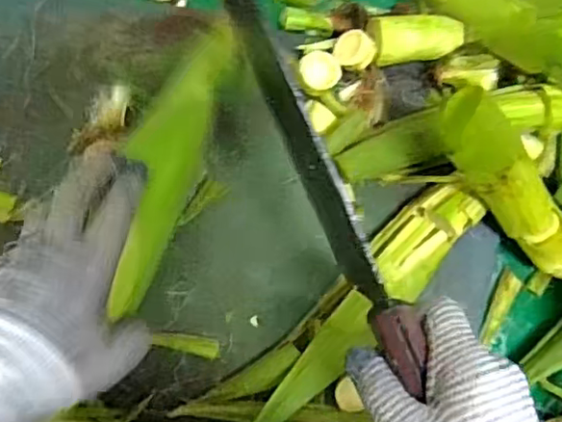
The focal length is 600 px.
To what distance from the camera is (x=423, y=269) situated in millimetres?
435

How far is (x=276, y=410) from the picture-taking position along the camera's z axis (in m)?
0.409

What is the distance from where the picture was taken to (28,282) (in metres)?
0.306

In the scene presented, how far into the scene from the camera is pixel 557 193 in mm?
465

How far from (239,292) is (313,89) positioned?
0.515 ft

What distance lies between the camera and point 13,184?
430mm

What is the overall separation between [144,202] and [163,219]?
0.020 metres

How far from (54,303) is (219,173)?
179 millimetres

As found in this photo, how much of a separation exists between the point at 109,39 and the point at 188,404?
0.900 ft

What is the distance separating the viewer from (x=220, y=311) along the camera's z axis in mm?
441

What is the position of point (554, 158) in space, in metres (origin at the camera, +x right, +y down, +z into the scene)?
(0.199, -0.039, 0.464)

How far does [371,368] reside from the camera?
0.319 meters

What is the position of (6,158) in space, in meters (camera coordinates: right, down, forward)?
(-0.207, -0.039, 0.431)

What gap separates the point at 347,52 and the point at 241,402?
25.7 cm

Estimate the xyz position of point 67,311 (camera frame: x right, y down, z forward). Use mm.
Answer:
(-112, 53, 306)

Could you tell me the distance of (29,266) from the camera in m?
0.313

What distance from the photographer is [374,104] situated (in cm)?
44.3

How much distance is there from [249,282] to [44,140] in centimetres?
18.6
